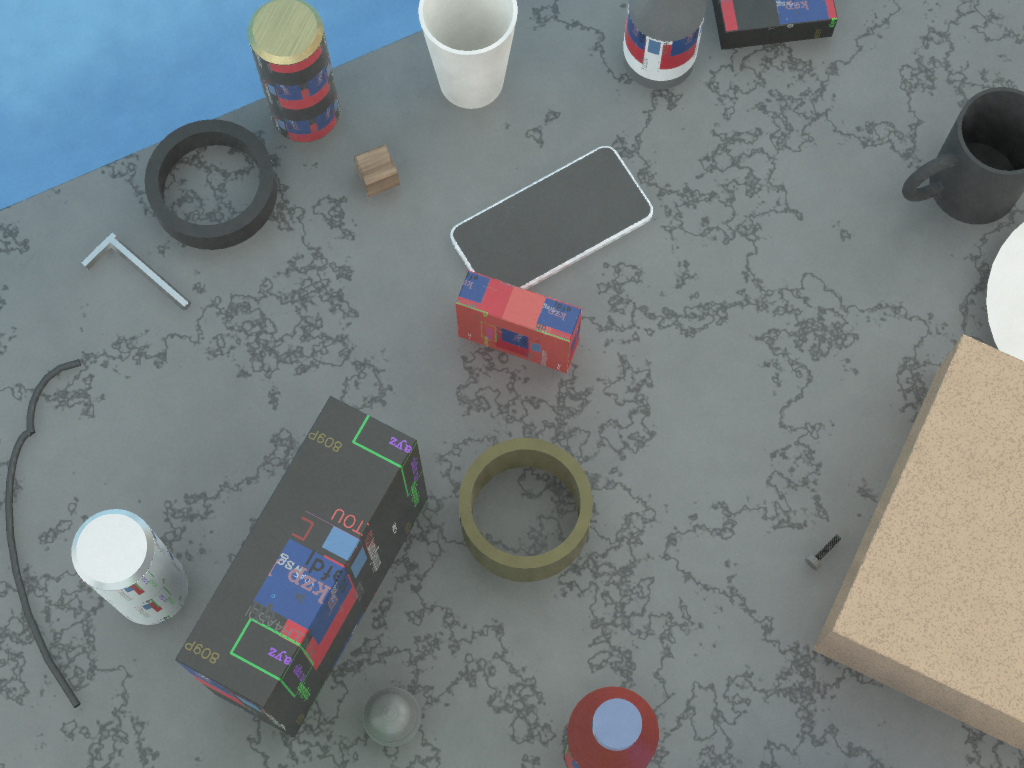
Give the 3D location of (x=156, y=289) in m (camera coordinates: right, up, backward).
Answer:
(-0.265, 0.070, -1.343)

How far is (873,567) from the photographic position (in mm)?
1198

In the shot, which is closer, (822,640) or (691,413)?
(822,640)

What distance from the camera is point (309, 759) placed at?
1.24 m

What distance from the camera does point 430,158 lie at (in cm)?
137.5

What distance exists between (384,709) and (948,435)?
424 mm

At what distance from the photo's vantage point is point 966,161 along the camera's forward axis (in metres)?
1.28

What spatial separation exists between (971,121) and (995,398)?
22.8 centimetres

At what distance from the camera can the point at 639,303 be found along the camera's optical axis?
1340 mm

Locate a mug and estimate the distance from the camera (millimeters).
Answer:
(964, 174), 1298 millimeters

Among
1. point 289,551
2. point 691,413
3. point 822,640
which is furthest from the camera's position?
point 691,413

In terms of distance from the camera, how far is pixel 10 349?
1.33m

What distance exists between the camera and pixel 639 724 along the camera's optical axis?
1.09 meters

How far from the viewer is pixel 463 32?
1.37 metres

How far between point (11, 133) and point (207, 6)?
20.8cm

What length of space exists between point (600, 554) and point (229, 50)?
2.019 ft

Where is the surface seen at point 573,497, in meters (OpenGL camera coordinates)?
(0.044, -0.081, -1.295)

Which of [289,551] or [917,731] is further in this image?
[917,731]
